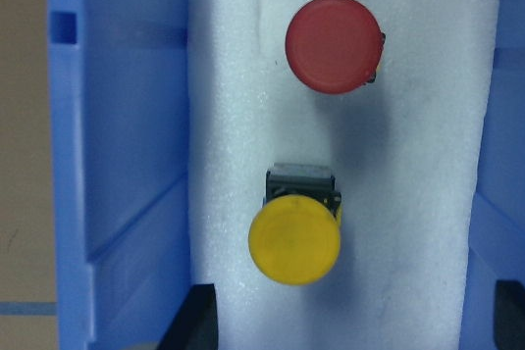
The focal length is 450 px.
Suppose the gripper slides to the right. Is it moving toward the yellow button at x=295, y=239? (Y/N)
N
Toward the yellow button at x=295, y=239, does the red button at x=333, y=43 need to move up or down in the image?
Down
